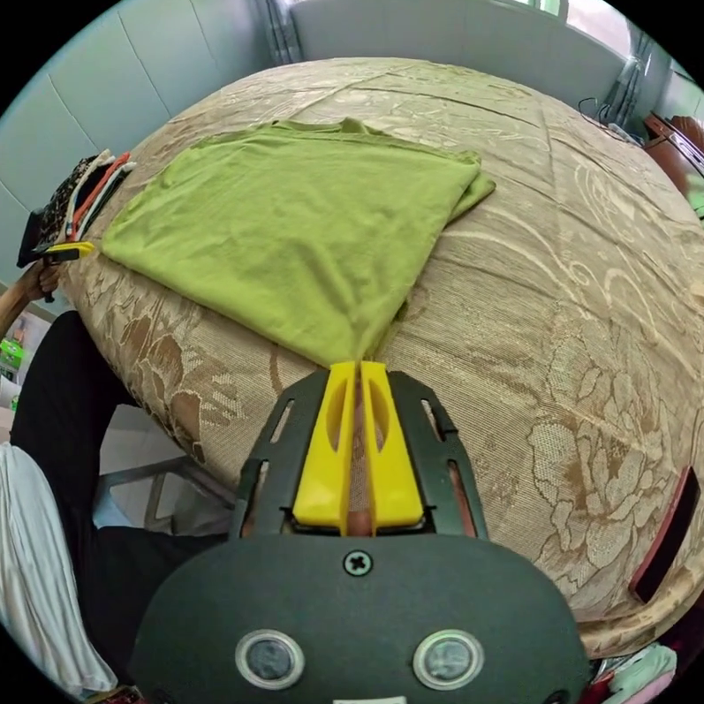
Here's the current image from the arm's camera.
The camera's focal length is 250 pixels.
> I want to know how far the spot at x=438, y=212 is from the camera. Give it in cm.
~24.0 centimetres
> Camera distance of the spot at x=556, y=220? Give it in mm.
~259 millimetres
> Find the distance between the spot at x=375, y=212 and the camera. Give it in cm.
~26.5 centimetres
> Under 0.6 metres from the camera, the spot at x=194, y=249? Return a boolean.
True
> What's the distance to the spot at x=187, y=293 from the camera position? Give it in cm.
~25.3 centimetres
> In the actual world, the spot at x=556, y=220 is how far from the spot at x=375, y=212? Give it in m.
~0.273 metres
